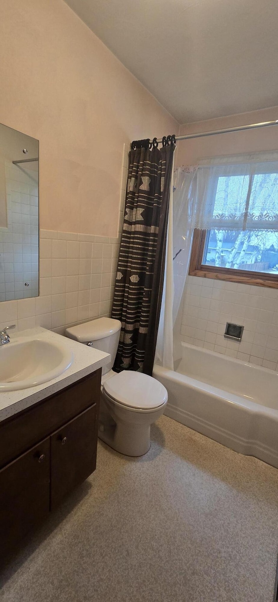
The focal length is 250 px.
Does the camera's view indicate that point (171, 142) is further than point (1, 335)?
Yes

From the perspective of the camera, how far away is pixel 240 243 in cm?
219

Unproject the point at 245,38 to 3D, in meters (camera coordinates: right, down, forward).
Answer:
(0.57, -1.40, 1.31)

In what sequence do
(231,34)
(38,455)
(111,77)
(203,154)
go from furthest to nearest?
(203,154) > (111,77) > (231,34) > (38,455)

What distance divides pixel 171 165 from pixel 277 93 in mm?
939

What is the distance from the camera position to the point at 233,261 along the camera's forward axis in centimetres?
225

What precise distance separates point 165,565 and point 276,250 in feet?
6.96

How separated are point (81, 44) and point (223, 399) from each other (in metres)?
2.28

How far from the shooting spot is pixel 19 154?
3.80ft

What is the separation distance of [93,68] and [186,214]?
3.68ft

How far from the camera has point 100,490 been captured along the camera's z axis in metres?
1.34

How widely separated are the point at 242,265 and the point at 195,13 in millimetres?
1622

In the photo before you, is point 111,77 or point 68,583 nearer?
point 68,583

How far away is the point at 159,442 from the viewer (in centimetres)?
170

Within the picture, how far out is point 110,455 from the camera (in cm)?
157

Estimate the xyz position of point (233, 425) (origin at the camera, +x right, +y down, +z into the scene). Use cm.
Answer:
(64, 85, 167)

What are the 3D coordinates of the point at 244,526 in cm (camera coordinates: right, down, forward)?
(53, 114, 124)

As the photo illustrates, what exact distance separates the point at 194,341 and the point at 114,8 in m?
2.38

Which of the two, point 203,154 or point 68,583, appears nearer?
point 68,583

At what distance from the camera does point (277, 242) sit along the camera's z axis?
204 cm

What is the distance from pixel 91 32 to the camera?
137 cm

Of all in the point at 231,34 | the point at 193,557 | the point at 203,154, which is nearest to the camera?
the point at 193,557

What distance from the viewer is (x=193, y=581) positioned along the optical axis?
40.2 inches
